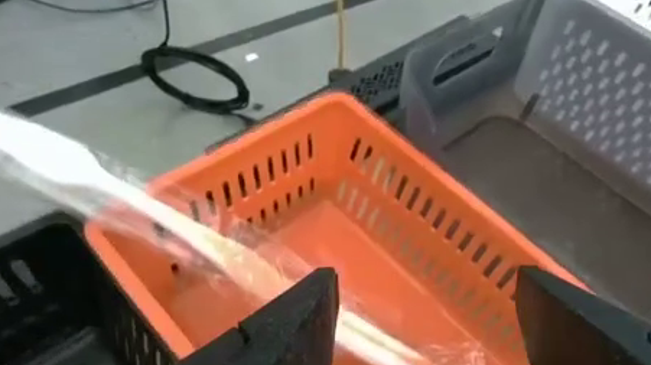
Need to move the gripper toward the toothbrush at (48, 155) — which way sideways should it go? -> Left
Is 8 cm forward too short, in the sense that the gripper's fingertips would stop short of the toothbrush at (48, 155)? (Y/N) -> N
